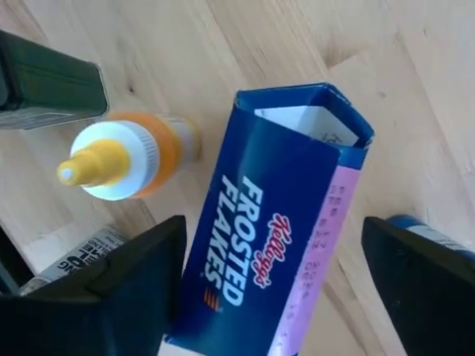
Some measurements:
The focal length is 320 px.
<question>How far does point (332, 73) lie from the point of view of this shot in centimetres?</question>
<answer>19.2</answer>
<question>Depth to the dark green tin at (13, 80), please. [centimetres]</question>
<answer>12.2</answer>
<question>Point (457, 136) or the orange bottle at (121, 162): which one is nearer the camera?</question>
<answer>orange bottle at (121, 162)</answer>
<question>What depth does the camera see point (438, 204) at in centimetres?</question>
<answer>20.3</answer>
<question>What's the camera's distance to point (463, 170) in centimetres?</question>
<answer>19.9</answer>
<question>the depth at point (340, 260) in centimetres?</question>
<answer>21.2</answer>
<question>Give me the range from the camera to point (22, 133). [centimetres]</question>
<answer>20.6</answer>
<question>Is point (276, 278) more distant from the camera than 4 cm?</question>
<answer>Yes</answer>
